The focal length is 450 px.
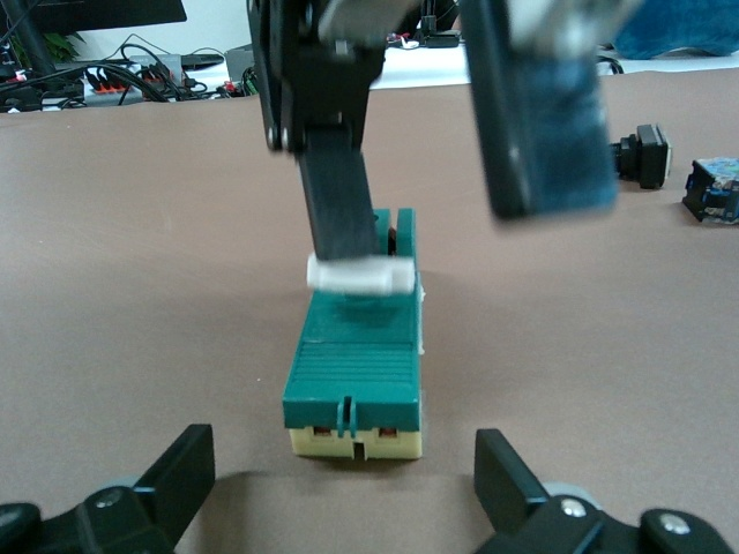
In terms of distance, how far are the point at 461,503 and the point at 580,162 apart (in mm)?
103

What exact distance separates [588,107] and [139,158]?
46.0 cm

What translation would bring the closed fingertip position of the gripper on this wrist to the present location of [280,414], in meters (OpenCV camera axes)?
(-0.025, -0.012, 0.004)

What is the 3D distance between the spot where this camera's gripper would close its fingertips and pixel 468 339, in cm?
7.2

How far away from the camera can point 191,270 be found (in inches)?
10.27

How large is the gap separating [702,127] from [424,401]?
0.441m

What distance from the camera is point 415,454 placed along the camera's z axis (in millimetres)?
146

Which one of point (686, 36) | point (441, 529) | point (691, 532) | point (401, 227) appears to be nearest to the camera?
point (691, 532)

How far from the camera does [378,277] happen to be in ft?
0.490

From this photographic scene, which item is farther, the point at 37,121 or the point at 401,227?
the point at 37,121

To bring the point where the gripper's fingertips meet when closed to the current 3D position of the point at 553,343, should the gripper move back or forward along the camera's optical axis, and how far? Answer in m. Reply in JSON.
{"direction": "forward", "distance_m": 0.028}

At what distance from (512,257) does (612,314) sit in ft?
0.207

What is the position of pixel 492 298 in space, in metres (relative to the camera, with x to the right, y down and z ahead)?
(0.059, 0.008, 0.221)

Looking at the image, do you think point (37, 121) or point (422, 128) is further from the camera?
point (37, 121)

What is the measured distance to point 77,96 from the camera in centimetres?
79.3

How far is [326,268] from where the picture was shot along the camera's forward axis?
0.154 m

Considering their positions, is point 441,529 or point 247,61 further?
point 247,61

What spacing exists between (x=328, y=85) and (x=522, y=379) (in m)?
0.131

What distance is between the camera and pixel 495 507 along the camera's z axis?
0.126 metres

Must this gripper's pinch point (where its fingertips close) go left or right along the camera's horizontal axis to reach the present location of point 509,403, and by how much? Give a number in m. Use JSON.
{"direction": "right", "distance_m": 0.061}

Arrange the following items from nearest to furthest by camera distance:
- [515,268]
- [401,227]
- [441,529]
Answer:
[441,529]
[401,227]
[515,268]

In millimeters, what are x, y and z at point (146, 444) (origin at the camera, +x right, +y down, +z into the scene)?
(-82, 59, 160)

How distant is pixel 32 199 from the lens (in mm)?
375

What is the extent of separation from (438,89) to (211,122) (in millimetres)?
319

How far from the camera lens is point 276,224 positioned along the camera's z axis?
305mm

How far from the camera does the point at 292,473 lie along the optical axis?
14.7 cm

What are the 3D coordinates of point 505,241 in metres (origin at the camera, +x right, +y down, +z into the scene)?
(0.079, -0.024, 0.268)
